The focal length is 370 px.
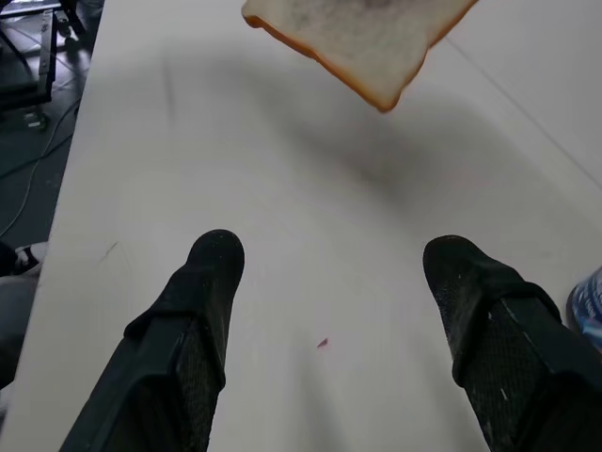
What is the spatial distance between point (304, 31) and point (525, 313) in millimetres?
202

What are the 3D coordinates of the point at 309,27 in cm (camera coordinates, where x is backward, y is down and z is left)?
(-21.5, -11.7, -0.7)

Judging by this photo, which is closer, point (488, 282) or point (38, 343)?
point (488, 282)

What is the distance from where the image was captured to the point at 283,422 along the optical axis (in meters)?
0.18

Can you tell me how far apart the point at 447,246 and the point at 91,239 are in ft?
0.79

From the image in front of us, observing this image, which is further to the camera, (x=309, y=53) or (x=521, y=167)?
(x=521, y=167)

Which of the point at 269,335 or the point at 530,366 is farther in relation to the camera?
the point at 269,335

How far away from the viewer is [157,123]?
326mm

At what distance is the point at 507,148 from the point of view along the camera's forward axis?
28.9cm

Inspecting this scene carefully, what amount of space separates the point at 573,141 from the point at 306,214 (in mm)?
226

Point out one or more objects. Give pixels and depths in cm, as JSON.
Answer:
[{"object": "bread", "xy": [362, 39], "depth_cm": 20.8}]

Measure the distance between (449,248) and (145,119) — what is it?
314 mm

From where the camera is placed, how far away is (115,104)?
0.35m

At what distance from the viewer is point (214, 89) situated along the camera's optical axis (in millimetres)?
352

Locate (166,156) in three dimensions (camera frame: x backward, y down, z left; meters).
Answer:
(-0.299, -0.057, 0.107)

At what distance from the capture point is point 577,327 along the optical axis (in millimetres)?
202

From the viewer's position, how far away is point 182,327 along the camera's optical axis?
64 millimetres

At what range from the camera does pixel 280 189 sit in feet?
0.86
